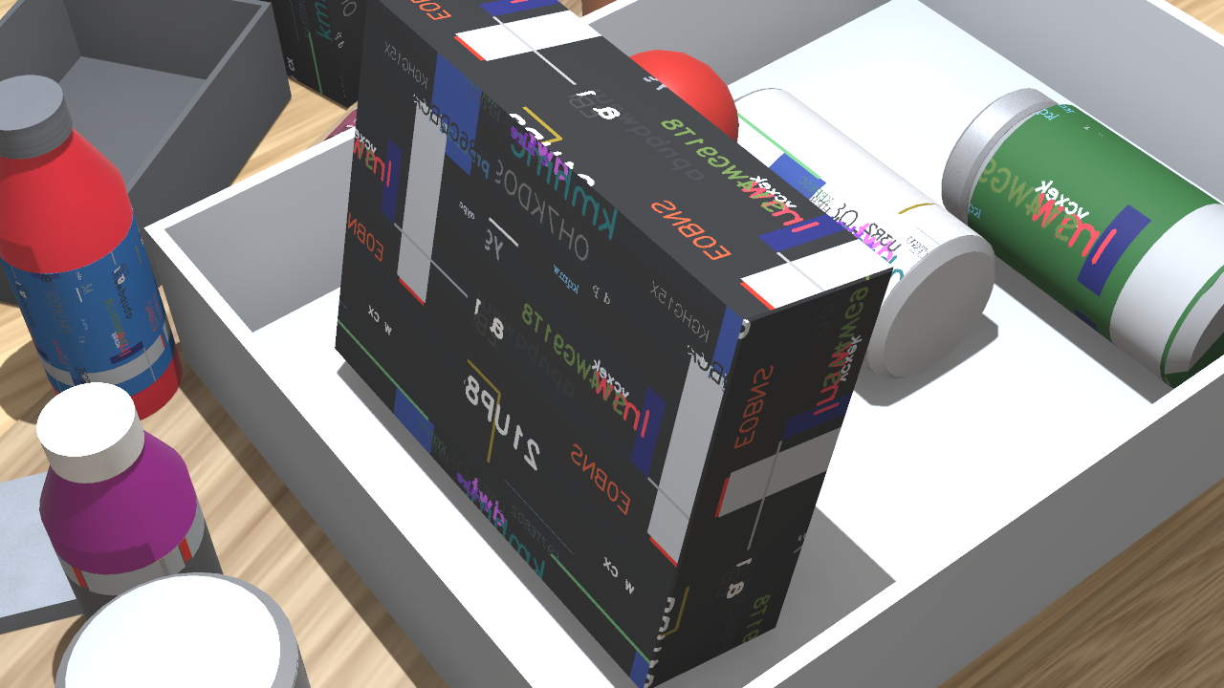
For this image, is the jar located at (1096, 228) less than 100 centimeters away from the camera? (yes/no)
Yes
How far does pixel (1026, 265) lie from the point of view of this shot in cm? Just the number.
70.2
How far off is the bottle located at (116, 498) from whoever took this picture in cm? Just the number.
55.2
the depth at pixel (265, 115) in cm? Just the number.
81.8
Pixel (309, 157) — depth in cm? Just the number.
69.5
